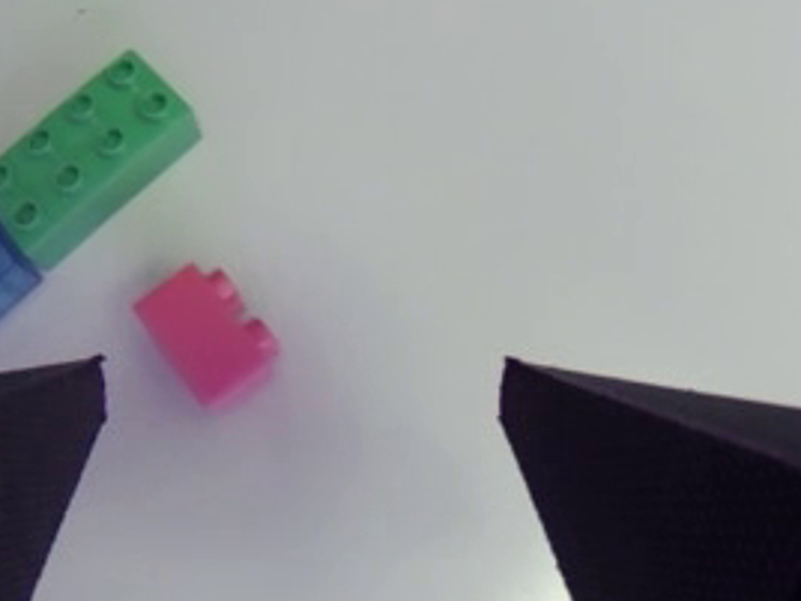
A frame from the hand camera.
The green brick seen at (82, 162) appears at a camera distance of 18.5 cm.
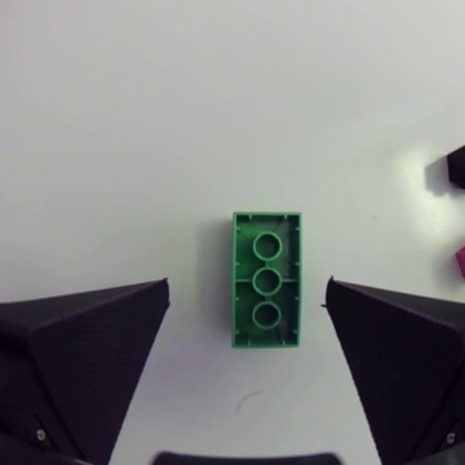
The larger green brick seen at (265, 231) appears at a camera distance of 13.0 cm.
